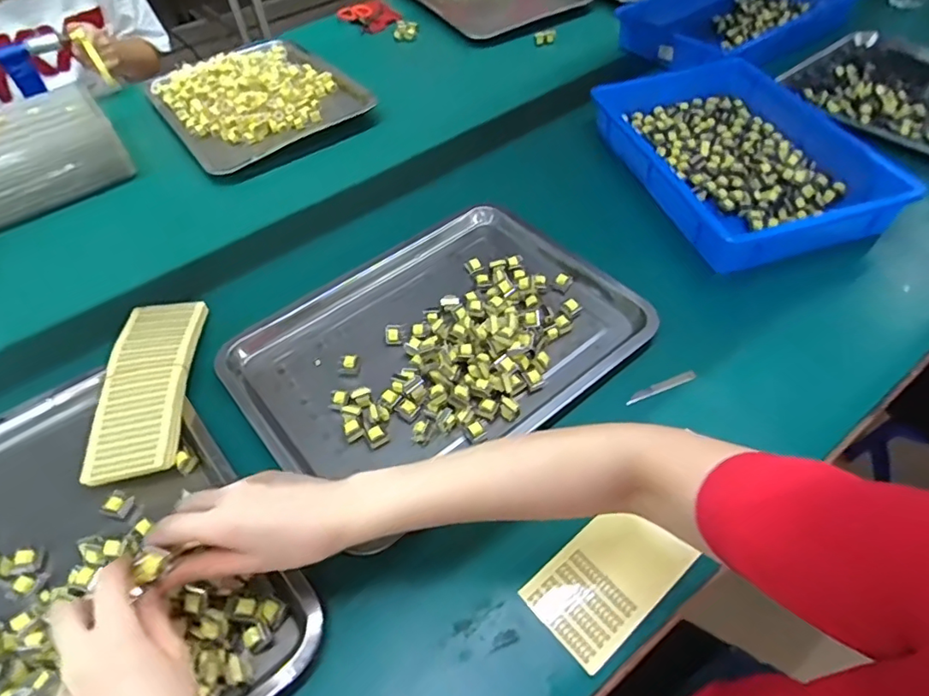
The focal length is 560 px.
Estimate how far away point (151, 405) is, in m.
0.546
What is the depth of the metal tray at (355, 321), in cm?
59.2
